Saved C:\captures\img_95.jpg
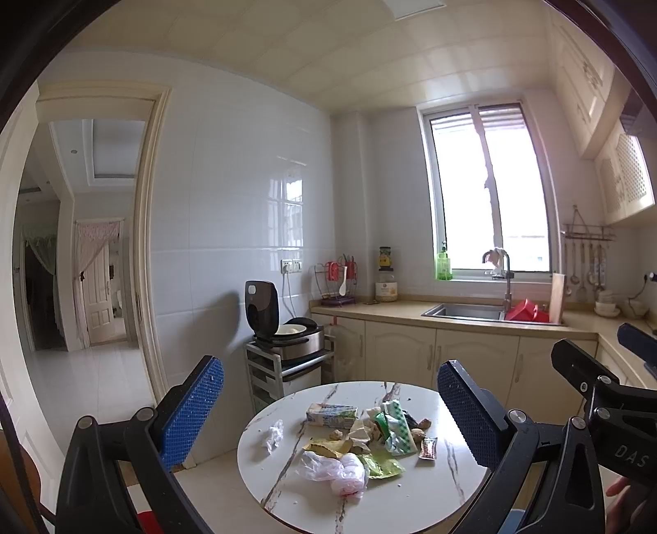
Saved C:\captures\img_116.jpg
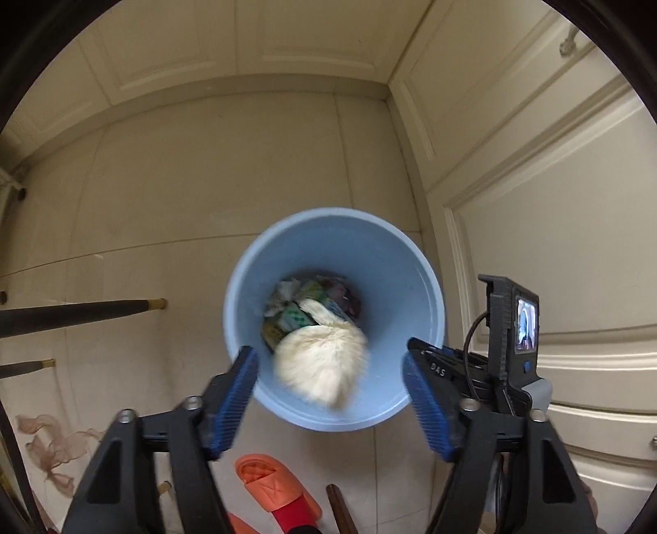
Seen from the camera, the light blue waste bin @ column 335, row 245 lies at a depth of 36 centimetres.
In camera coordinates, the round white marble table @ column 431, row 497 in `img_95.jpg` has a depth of 28 centimetres.
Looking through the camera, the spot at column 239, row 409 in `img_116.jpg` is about 8 centimetres away.
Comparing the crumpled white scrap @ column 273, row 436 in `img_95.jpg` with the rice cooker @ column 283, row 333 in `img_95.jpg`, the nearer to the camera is the crumpled white scrap.
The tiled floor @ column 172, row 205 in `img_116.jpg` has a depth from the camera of 48 centimetres.
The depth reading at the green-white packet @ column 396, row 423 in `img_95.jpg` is 47 centimetres.
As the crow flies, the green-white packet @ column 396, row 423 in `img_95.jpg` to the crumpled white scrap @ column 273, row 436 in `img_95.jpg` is 26 centimetres.
